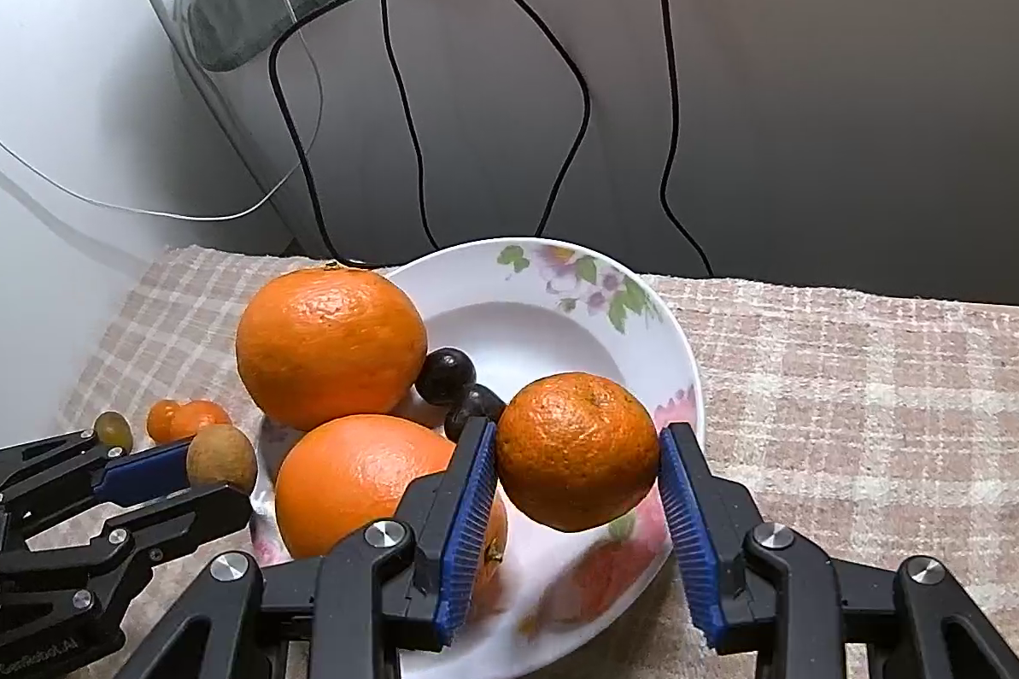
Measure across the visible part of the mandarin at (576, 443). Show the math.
Physical size: about 3.6 cm
Opposite edges: (569, 372), (585, 529)
Size in pixels = sqrt((585 - 569)^2 + (529 - 372)^2) = 158 px
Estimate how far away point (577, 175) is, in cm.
37.9
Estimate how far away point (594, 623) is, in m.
0.119
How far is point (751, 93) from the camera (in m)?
0.283
